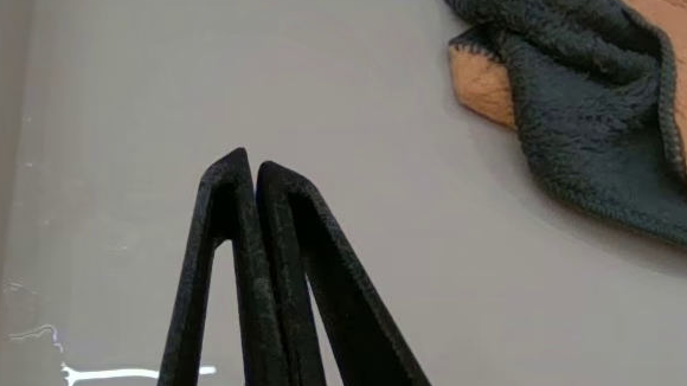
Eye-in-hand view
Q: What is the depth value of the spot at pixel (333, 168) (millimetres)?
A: 280 mm
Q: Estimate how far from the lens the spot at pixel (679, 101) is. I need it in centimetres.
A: 28.6 cm
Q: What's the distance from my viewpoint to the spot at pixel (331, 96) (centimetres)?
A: 29.6 cm
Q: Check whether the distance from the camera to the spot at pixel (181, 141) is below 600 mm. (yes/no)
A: yes
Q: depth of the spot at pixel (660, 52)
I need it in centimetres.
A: 29.6 cm
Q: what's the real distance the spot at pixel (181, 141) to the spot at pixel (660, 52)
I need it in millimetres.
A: 175 mm
